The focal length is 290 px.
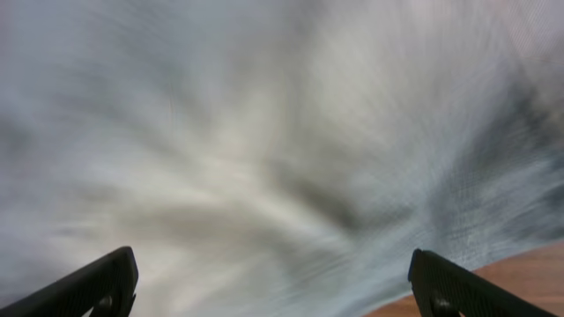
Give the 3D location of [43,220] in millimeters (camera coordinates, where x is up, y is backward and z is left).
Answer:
(-51, -227, 189)

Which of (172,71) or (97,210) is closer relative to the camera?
(172,71)

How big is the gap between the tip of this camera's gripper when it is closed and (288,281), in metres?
0.102

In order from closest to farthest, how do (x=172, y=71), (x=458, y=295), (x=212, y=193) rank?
(x=458, y=295), (x=172, y=71), (x=212, y=193)

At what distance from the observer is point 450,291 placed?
7.4 centimetres

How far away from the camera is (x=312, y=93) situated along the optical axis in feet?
0.426

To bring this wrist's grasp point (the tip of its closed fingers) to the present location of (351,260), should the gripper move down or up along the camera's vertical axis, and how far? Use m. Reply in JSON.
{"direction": "down", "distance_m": 0.025}

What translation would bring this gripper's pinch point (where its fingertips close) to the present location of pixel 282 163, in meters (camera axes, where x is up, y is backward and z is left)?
(0.032, -0.054, -0.002)

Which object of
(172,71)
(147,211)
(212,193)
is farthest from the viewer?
(147,211)

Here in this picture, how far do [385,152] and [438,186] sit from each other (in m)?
0.030

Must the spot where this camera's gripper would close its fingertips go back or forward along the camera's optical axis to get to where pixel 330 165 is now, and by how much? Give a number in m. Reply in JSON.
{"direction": "forward", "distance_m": 0.048}

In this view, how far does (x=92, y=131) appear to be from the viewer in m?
0.173

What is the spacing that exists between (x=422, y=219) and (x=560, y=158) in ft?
0.194

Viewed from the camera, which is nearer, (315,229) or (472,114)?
(472,114)

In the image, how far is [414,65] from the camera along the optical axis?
0.114 meters

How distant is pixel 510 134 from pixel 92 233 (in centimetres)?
26.8

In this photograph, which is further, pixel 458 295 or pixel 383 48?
pixel 383 48

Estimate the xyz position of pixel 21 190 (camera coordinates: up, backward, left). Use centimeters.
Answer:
(-2.5, -21.7, 19.8)

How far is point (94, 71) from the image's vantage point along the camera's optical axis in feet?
0.507

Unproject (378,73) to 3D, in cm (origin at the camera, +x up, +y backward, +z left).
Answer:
(3.5, -11.9, -4.1)

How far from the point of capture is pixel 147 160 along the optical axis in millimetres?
172

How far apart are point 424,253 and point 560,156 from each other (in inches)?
3.15

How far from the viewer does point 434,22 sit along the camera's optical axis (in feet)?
0.350

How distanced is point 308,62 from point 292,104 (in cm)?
2.0

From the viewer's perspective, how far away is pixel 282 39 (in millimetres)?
123

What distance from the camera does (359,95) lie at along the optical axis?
12.5 centimetres

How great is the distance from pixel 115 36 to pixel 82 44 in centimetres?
2.2
